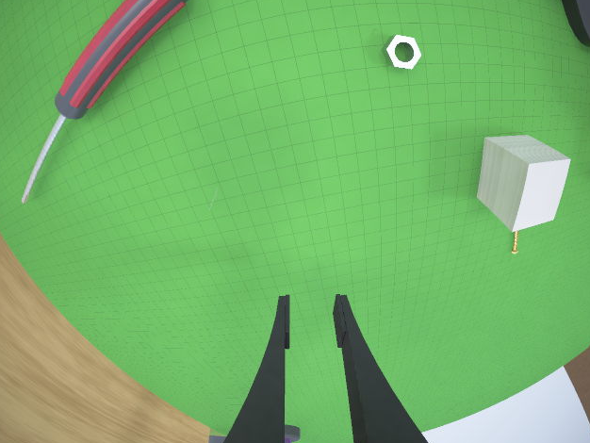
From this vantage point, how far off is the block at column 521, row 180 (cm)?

approx. 8.6 centimeters

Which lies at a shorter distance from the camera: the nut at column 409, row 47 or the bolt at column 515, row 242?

the nut

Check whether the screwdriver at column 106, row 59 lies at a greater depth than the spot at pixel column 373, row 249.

nope

